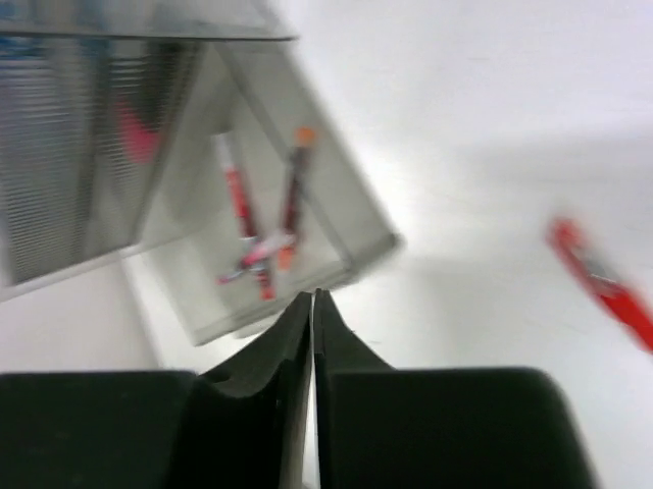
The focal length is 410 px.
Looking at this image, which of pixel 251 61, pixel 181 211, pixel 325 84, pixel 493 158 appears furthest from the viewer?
pixel 181 211

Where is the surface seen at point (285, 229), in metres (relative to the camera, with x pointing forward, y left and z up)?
(0.306, 0.033, 0.013)

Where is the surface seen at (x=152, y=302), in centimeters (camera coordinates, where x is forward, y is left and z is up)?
(56.8, 24.9, -7.7)

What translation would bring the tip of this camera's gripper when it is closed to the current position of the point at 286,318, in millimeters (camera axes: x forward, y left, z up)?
(-37, 7, -1)

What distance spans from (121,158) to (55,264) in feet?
0.43

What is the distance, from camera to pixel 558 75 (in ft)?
0.53

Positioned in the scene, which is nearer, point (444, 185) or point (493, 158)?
point (493, 158)

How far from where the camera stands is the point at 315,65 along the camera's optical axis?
23.9cm

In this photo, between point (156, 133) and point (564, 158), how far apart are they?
9.30 inches

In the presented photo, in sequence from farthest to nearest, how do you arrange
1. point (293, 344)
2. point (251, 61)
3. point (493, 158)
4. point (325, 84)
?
point (251, 61) > point (325, 84) > point (493, 158) > point (293, 344)

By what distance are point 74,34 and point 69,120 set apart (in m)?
0.05

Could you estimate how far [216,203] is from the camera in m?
0.36

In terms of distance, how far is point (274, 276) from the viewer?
1.119 ft

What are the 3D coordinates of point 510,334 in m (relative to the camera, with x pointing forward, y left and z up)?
(0.213, -0.097, -0.046)

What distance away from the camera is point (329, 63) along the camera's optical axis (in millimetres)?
232

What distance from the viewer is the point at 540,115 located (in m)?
0.17

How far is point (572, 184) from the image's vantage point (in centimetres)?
17.0

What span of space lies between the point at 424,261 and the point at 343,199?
6.6cm

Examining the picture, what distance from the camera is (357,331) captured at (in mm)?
294

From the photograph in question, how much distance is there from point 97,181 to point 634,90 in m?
0.28

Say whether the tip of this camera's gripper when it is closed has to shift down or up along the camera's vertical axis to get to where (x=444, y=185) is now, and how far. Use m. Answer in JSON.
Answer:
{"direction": "up", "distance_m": 0.051}

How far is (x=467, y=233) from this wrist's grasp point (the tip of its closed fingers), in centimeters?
10.2

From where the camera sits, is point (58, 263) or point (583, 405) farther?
point (58, 263)

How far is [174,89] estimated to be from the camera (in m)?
0.25

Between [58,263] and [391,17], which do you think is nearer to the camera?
[391,17]

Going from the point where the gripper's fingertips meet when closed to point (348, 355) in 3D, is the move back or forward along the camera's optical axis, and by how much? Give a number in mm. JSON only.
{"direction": "back", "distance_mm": 63}

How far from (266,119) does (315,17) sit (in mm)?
76
